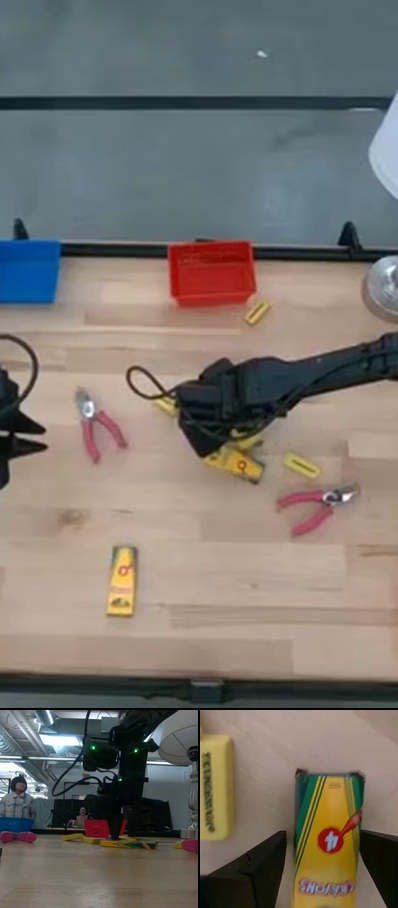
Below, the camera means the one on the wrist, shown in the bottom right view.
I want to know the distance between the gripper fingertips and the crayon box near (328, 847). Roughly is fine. Distance is 17 millimetres.
